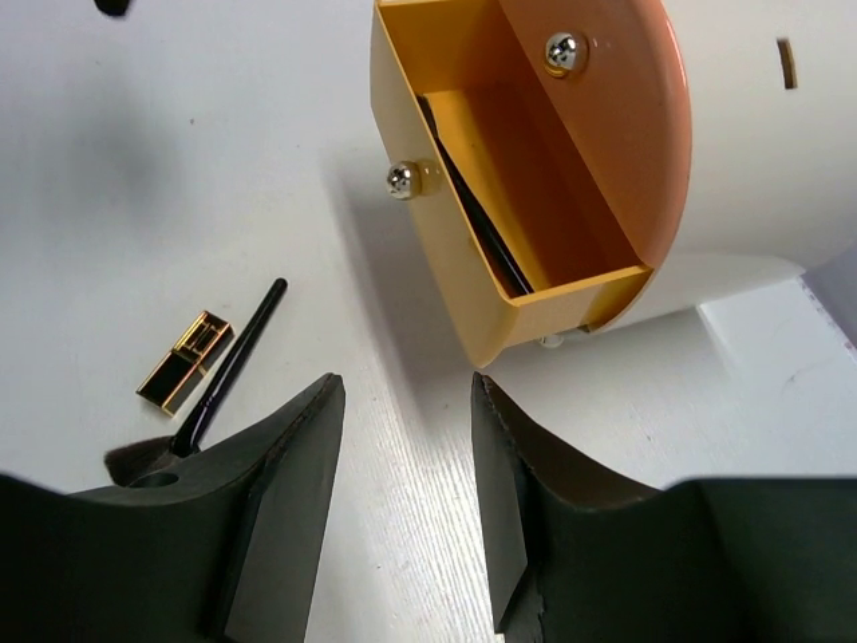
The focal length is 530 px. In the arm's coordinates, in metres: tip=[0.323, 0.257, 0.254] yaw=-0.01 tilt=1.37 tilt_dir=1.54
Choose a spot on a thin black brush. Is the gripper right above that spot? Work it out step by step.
Thin black brush: at (135, 461)
Where the gripper would land: (376, 511)
Gap right in the picture ≈ -0.164 m
Gap up in the picture ≈ 0.026 m
Picture right, in the arm's axes = (cos(yaw), sin(yaw)) = (cos(-0.01), sin(-0.01)) = (1.000, -0.010)
Picture up, in the arm's axes = (-sin(yaw), cos(yaw)) = (0.010, 1.000)
Move = gap right · picture right + gap up · picture up = -0.164 · (1.000, -0.010) + 0.026 · (0.010, 1.000) = (-0.164, 0.028) m
Target = tip + move = (0.323, 0.257) + (-0.164, 0.028) = (0.159, 0.285) m
Distance to move = √((-0.164)² + 0.028²) = 0.166 m
Lined up (within 0.02 m)? 0.166 ≥ 0.02, so no
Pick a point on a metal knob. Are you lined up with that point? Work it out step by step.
Metal knob: at (403, 177)
Where the gripper would land: (376, 511)
Gap right in the picture ≈ 0.000 m
Gap up in the picture ≈ 0.163 m
Picture right, in the arm's axes = (cos(yaw), sin(yaw)) = (cos(-0.01), sin(-0.01)) = (1.000, -0.010)
Picture up, in the arm's axes = (-sin(yaw), cos(yaw)) = (0.010, 1.000)
Move = gap right · picture right + gap up · picture up = 0.000 · (1.000, -0.010) + 0.163 · (0.010, 1.000) = (0.002, 0.163) m
Target = tip + move = (0.323, 0.257) + (0.002, 0.163) = (0.325, 0.420) m
Distance to move = √(0.002² + 0.163²) = 0.163 m
Lined up (within 0.02 m)? 0.163 ≥ 0.02, so no
